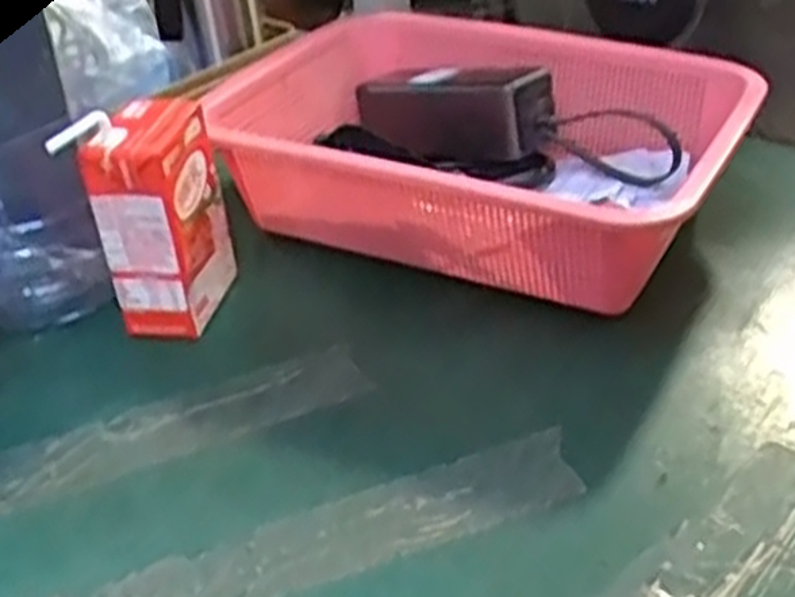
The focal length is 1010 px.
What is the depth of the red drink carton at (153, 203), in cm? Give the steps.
Opposite edges: (132, 101), (191, 338)
Real size ≈ 12.7 cm
Size in pixels = sqrt((191 - 132)^2 + (338 - 101)^2) = 244 px
Distance from the camera = focal length * real size / size in pixels = 1010 * 12.7 / 244 = 52.6 cm
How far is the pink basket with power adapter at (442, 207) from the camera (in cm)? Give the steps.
Opposite edges: (200, 101), (707, 196)
Real size ≈ 31.6 cm
Size in pixels = sqrt((707 - 200)^2 + (196 - 101)^2) = 516 px
Distance from the camera = focal length * real size / size in pixels = 1010 * 31.6 / 516 = 61.9 cm
